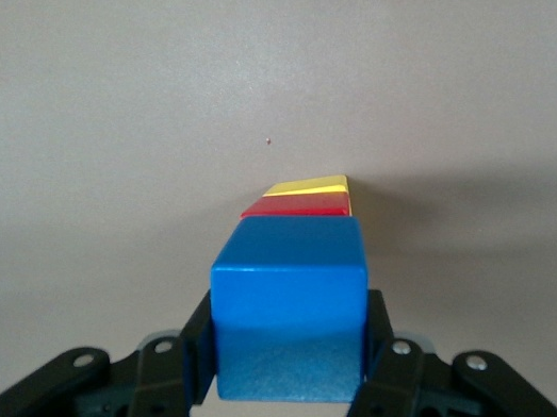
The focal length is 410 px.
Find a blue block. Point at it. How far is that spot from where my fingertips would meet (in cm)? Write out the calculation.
Where the fingertips would meet: pixel (297, 313), depth ≈ 16.4 cm
Blue block: pixel (290, 273), depth ≈ 12.6 cm
Forward = object depth − fingertip depth = 12.6 − 16.4 = -3.8 cm
Right of the fingertips ≈ 0.0 cm
Down from the fingertips ≈ -2.6 cm
Distance = √(forward² + right² + down²) = √((-3.8)² + 0.0² + (-2.6)²) = 4.6 cm
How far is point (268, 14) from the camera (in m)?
0.270
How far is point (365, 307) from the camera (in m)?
0.130
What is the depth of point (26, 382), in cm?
10.1
